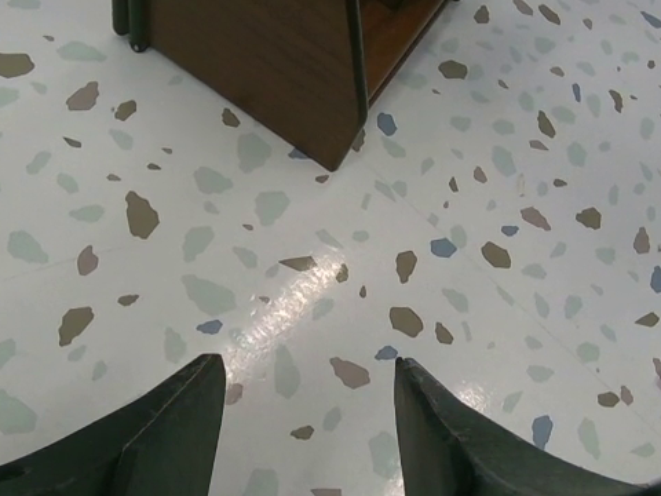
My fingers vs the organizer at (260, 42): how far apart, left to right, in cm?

left: 2.5 cm

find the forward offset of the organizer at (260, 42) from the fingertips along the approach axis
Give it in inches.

about 6.3 in

